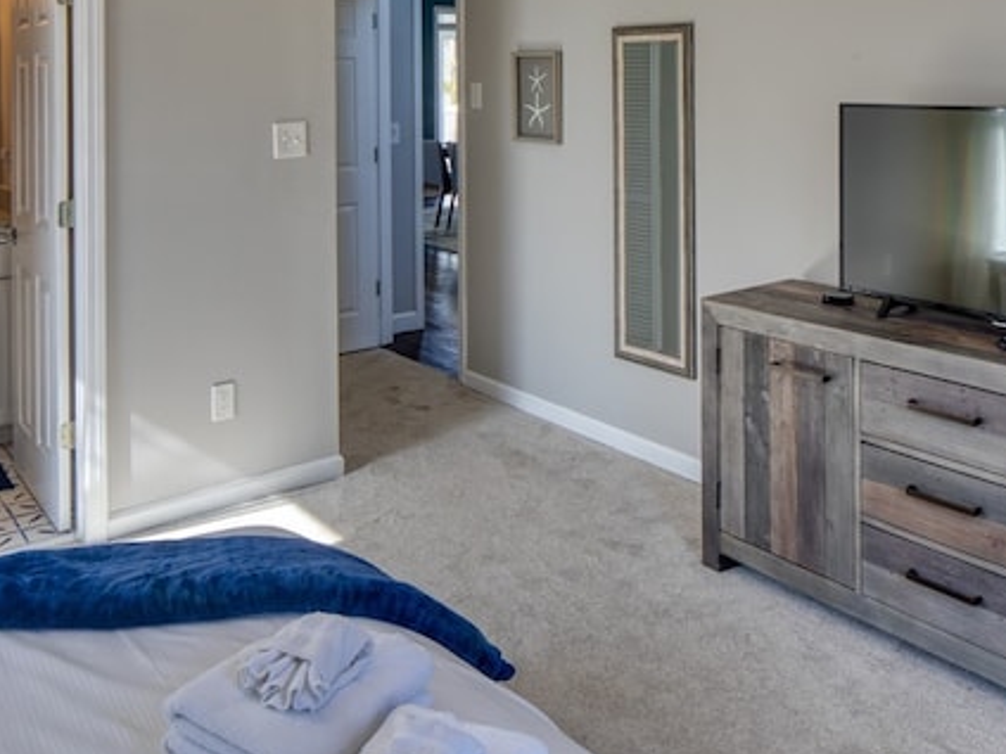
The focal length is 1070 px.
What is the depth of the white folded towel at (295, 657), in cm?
136.9
